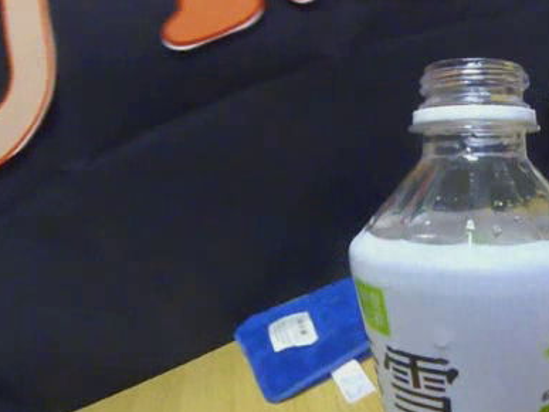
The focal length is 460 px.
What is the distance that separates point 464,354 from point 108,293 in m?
0.557

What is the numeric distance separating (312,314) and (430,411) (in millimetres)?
413

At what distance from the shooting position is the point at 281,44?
0.485 m

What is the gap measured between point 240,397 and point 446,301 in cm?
42.2

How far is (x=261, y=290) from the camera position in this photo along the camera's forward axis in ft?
1.872

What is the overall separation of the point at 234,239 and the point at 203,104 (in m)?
0.180

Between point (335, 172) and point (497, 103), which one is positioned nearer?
point (497, 103)

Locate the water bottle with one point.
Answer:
(473, 384)

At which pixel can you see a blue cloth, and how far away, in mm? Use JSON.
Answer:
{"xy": [302, 337], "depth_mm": 451}

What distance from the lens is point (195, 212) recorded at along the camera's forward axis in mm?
536

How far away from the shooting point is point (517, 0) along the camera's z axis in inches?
18.34

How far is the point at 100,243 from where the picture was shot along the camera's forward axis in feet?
1.780

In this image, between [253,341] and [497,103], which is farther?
[253,341]

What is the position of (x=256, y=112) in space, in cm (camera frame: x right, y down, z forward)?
(-2.6, -11.6, 50.6)

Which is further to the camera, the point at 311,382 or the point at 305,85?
the point at 305,85

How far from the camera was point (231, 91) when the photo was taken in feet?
1.637

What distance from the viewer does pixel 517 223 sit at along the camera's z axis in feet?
0.250

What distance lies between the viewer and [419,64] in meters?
0.497

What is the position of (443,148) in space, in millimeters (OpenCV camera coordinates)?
(36, -15, 93)
